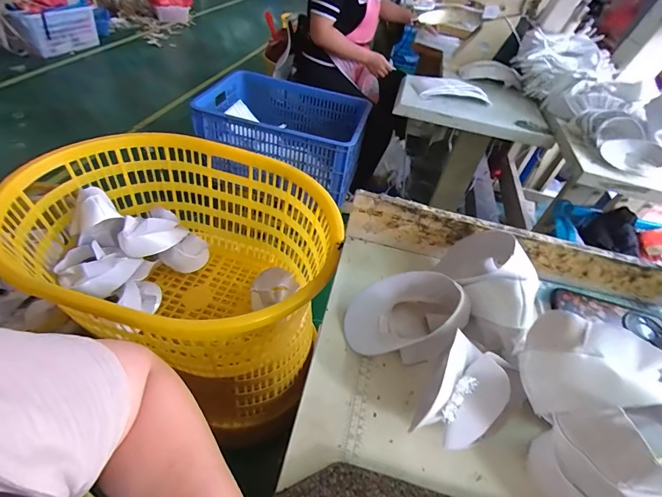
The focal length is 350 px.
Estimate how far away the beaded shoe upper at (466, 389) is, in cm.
38.0
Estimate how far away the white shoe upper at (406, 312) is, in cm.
47.9
